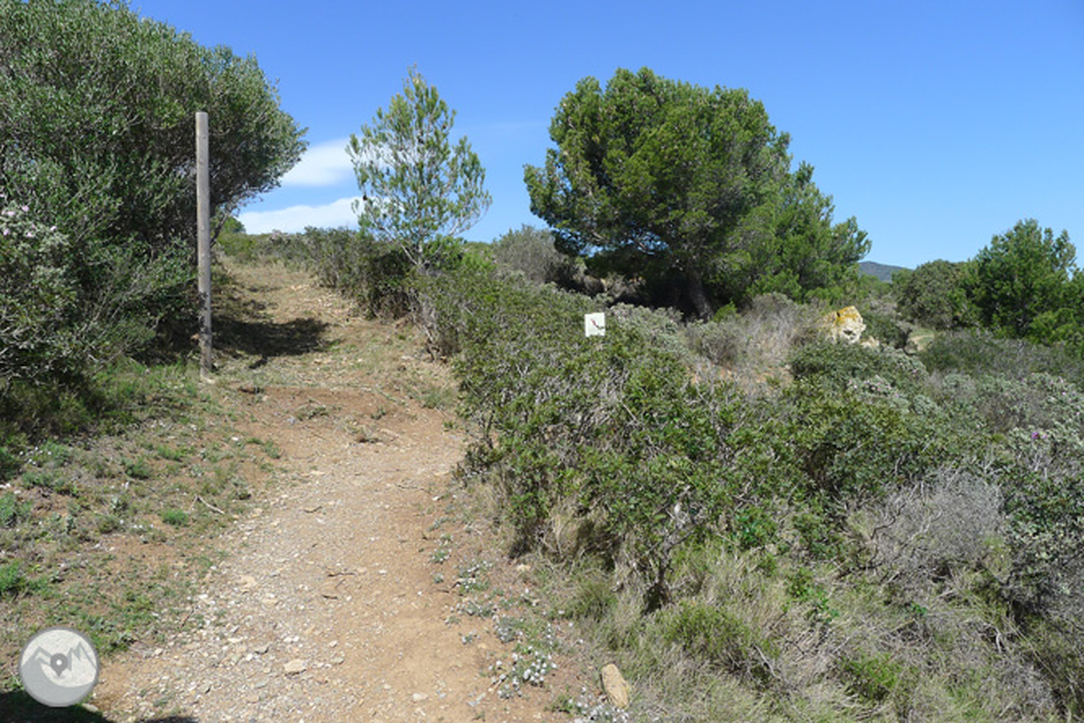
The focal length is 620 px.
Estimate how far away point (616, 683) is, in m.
3.42
